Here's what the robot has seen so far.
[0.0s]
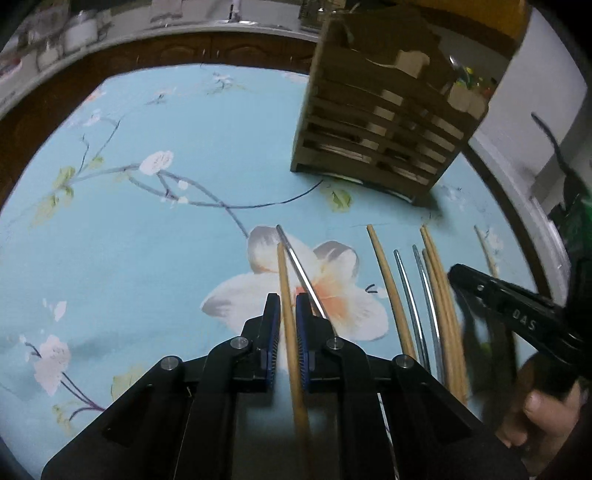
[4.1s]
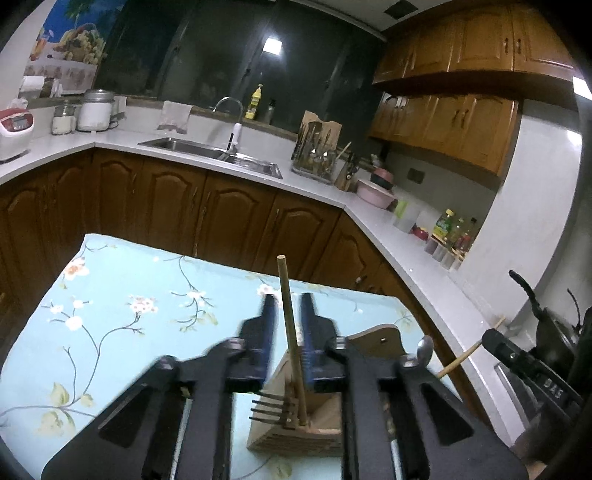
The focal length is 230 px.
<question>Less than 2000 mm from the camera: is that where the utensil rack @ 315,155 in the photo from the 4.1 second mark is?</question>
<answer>Yep.</answer>
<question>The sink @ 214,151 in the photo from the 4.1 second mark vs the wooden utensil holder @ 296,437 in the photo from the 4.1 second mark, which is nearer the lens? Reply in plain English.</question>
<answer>The wooden utensil holder is closer to the camera.</answer>
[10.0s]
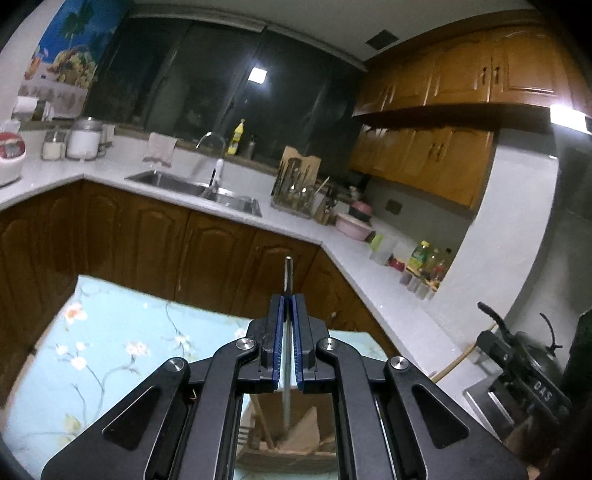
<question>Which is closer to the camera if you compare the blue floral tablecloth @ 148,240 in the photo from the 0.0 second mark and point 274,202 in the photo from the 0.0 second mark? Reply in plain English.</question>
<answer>The blue floral tablecloth @ 148,240 in the photo from the 0.0 second mark sits closer.</answer>
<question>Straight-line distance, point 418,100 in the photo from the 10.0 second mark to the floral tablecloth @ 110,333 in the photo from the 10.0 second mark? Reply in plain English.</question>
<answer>Estimated: 1478 mm.</answer>
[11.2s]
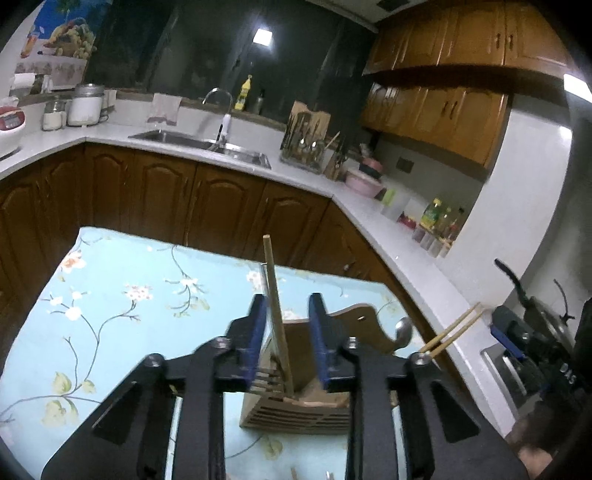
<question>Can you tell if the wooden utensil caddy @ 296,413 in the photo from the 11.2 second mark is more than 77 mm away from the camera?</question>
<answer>Yep.</answer>
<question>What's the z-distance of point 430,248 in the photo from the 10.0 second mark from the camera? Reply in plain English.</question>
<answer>Point 430,248 in the photo from the 10.0 second mark sits about 1088 mm away.</answer>
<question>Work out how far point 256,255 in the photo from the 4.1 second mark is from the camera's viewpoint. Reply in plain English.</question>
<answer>Its depth is about 1267 mm.</answer>
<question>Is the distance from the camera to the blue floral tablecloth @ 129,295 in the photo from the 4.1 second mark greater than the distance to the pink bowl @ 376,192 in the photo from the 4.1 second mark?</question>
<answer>Nope.</answer>
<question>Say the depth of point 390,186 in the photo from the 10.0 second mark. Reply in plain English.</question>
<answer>1612 mm, roughly.</answer>
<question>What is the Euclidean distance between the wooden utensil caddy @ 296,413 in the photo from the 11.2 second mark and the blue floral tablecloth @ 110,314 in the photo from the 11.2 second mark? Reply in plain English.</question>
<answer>Looks like 285 mm.</answer>
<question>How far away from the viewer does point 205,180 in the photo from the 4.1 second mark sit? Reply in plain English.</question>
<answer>Roughly 1025 mm.</answer>
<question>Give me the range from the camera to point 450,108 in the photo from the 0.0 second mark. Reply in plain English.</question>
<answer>Around 119 mm.</answer>
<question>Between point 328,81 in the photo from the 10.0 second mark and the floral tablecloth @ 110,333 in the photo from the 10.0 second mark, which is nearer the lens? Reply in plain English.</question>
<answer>The floral tablecloth @ 110,333 in the photo from the 10.0 second mark is closer.</answer>
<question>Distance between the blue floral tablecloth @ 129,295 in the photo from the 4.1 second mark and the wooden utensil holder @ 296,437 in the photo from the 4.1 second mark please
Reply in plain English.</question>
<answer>Straight line: 311 mm.</answer>
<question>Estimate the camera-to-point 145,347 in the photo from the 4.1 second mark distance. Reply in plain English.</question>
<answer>Point 145,347 in the photo from the 4.1 second mark sits about 238 mm away.</answer>
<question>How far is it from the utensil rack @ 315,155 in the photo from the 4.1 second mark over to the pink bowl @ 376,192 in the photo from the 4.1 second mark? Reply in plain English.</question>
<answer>They're about 475 mm apart.</answer>
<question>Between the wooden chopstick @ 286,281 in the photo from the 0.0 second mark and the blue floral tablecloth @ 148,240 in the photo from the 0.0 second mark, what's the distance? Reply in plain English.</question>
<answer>Somewhere around 93 mm.</answer>
